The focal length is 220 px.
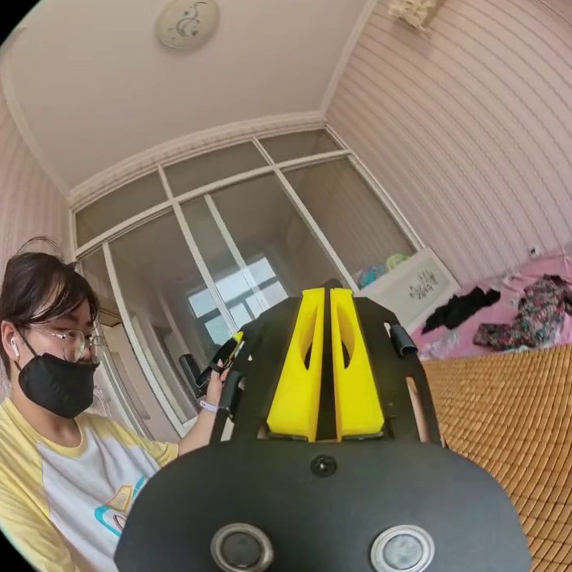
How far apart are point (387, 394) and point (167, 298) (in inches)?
66.20

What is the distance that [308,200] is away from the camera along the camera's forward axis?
1768 millimetres

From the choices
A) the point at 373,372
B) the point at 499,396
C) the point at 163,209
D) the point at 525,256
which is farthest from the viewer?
the point at 163,209

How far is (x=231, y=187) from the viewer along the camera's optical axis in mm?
1720

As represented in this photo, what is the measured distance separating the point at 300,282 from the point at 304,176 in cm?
96.9

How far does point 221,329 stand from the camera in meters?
1.472

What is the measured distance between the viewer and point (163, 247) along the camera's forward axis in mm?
1581

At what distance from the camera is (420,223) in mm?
1654

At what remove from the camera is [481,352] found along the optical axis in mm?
669

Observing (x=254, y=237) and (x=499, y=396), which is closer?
(x=499, y=396)

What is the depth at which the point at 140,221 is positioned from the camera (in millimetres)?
1581

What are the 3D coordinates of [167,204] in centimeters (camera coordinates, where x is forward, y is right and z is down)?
(160.7, -95.1, -62.6)

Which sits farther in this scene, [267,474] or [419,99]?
[419,99]

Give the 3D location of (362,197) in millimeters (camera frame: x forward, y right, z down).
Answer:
(1856, 666, -805)

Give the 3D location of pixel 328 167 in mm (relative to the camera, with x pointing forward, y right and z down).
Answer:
(1900, 364, -1098)

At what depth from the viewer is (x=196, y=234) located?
1.577 meters

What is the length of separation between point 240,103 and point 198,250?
1366mm

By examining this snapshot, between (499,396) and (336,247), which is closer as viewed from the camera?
(499,396)

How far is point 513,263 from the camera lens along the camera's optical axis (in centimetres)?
105.0

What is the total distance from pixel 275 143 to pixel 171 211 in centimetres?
110.7

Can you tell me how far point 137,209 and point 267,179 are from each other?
1.113 meters

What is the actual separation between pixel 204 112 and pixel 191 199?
79.5 cm

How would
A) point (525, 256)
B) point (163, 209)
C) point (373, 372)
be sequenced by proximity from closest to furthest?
point (373, 372) < point (525, 256) < point (163, 209)
